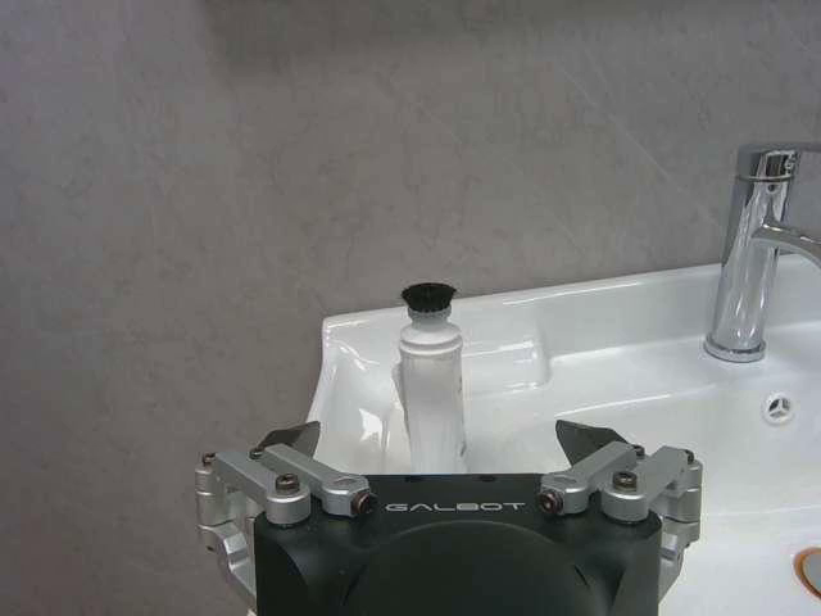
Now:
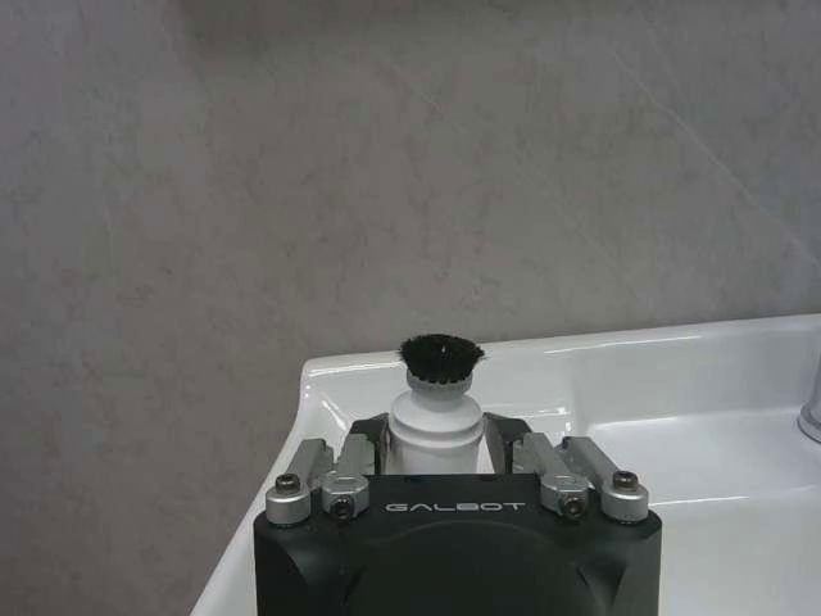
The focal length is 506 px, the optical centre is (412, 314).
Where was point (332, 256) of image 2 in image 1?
[343, 231]
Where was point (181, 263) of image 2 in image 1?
[215, 242]
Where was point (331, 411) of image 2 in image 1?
[350, 355]
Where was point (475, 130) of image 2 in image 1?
[455, 127]
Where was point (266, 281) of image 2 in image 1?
[288, 255]
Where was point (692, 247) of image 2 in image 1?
[624, 215]
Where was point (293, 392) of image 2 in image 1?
[311, 346]
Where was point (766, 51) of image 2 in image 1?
[673, 64]
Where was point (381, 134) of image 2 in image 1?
[381, 131]
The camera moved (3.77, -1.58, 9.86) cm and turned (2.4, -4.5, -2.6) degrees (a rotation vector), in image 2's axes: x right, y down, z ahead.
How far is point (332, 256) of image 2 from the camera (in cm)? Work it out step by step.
In image 1: (343, 231)
Lens distortion: small
With the camera's turn undone = (343, 231) rotated by (-2.4, 4.5, 2.6) degrees = (387, 251)
Disparity in x = 387 - 332 = 55 px
Pixels from centre = 387 - 412 = -25 px
Depth = (focal length * move right - pixels from centre * move ahead) / disparity = (506 * 3.77 - (-25) * 9.86) / 55 = (1907.62 - (-246.5)) / 55 = 2154.12 / 55 = 39.2 cm
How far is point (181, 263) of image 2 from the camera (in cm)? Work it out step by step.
In image 1: (215, 242)
Lens distortion: small
With the camera's turn undone = (215, 242) rotated by (-2.4, 4.5, 2.6) degrees = (263, 257)
Disparity in x = 263 - 181 = 82 px
Pixels from centre = 263 - 412 = -149 px
Depth = (focal length * move right - pixels from centre * move ahead) / disparity = (506 * 3.77 - (-149) * 9.86) / 82 = (1907.62 - (-1469.14)) / 82 = 3376.76 / 82 = 41.2 cm
